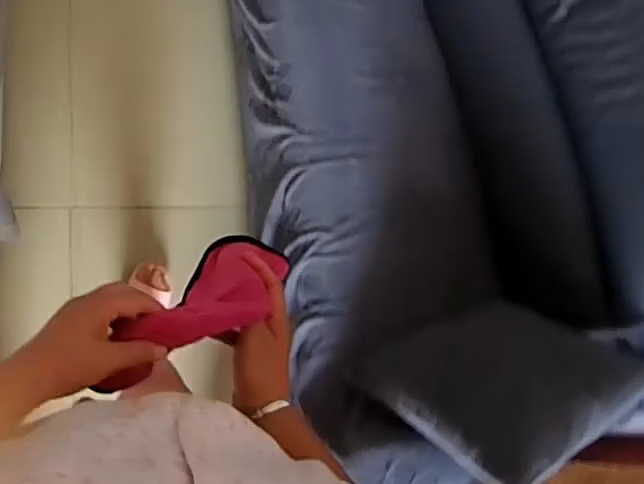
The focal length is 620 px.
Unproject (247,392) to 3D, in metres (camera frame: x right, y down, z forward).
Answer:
(-0.057, 0.127, 0.511)

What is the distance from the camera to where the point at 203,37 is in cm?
151.8

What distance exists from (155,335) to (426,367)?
2.055 feet

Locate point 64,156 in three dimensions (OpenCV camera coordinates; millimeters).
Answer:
(-589, -193, 1318)

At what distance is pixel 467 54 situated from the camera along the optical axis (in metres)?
1.220

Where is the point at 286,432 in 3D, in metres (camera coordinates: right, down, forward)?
(-0.022, 0.161, 0.506)

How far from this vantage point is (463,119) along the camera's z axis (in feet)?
4.003

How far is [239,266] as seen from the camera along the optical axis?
594 millimetres

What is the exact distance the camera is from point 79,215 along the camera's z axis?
1.291 metres

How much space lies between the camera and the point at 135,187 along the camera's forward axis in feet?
4.437

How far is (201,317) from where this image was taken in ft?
1.698

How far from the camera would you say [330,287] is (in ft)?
3.629

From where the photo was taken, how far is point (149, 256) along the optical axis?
1.320 metres
